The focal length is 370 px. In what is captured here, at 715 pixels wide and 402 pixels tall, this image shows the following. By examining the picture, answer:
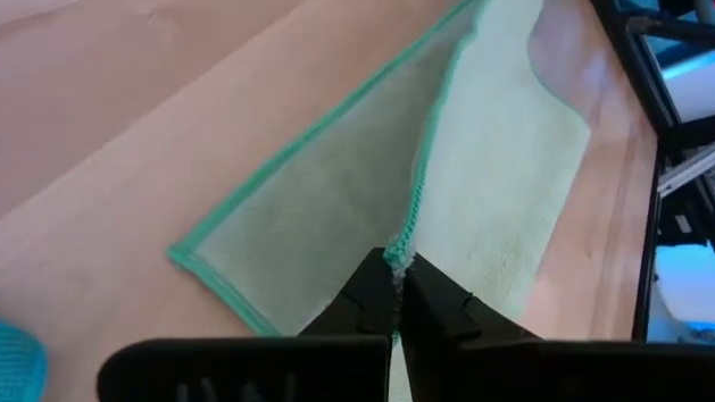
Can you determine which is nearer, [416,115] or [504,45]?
[416,115]

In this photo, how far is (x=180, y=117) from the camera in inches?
6.56

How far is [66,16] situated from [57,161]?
0.06 m

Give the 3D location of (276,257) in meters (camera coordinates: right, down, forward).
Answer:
(-0.040, 0.028, 0.182)

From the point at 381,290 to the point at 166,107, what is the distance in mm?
139

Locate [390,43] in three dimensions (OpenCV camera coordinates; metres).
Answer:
(0.023, -0.110, 0.257)

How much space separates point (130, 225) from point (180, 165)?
0.107 ft

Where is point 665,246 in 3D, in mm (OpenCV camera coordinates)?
(589, 88, 691)

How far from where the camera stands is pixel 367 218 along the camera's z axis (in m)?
0.22

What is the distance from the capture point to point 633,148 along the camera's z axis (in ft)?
1.70

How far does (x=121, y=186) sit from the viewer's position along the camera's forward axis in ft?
0.49

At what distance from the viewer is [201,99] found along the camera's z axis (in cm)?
17.4

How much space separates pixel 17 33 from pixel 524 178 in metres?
0.33

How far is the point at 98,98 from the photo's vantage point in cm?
14.9

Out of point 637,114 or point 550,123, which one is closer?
point 550,123

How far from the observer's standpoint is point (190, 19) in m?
0.18

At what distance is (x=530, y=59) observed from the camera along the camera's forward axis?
0.37 m

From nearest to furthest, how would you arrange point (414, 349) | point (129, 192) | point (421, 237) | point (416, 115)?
1. point (414, 349)
2. point (129, 192)
3. point (421, 237)
4. point (416, 115)

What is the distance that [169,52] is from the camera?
16.9 cm

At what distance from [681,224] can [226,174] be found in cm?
83.0

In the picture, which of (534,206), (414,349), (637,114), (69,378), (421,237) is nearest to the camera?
(414,349)

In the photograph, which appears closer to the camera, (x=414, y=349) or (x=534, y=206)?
(x=414, y=349)

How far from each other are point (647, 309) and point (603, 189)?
0.16 meters
